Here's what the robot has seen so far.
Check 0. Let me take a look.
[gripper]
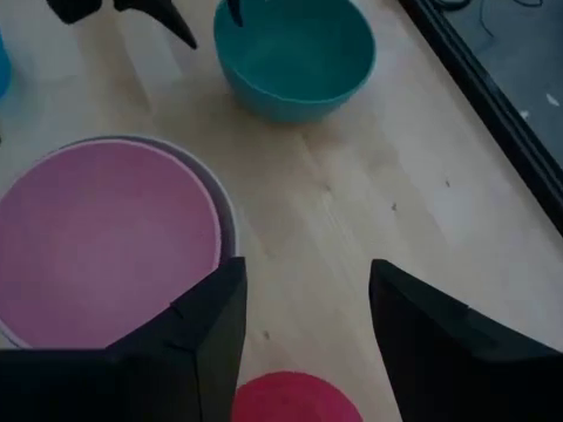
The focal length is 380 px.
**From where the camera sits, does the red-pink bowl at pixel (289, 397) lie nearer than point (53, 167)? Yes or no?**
no

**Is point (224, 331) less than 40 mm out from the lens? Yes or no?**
no

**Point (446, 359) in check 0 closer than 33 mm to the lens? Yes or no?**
no

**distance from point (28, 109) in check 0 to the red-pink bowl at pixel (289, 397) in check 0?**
347 mm

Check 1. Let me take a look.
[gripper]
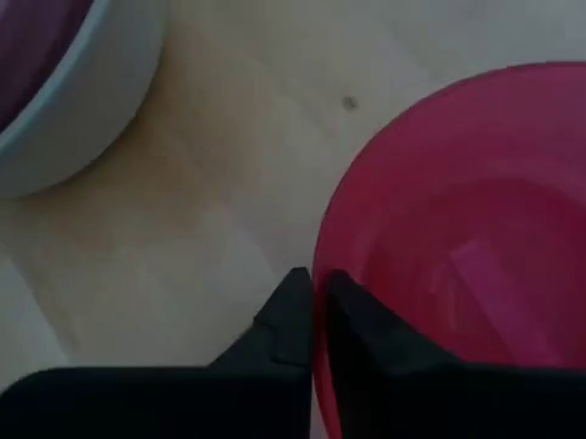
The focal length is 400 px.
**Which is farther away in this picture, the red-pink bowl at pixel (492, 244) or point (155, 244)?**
point (155, 244)

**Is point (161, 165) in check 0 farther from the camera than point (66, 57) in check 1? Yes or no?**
yes

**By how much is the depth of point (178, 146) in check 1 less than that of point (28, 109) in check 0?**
187 mm

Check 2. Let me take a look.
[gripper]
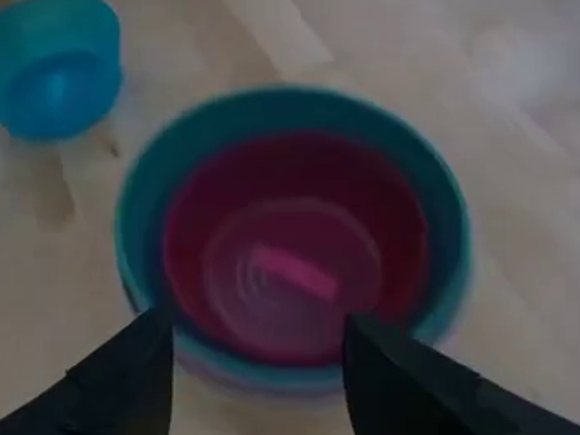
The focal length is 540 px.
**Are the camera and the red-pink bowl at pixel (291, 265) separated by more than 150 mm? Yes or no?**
yes

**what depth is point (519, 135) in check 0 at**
432 mm

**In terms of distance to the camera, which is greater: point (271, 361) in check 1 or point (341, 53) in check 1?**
point (341, 53) in check 1

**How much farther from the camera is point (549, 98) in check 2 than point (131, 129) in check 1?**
245 mm

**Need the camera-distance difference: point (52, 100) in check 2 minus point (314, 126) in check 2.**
108 mm

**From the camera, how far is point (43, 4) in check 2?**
401 mm

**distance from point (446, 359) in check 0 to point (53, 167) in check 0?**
270 mm

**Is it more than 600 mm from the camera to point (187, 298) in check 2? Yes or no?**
no

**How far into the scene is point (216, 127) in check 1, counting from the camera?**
158 mm

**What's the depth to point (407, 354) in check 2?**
85 mm

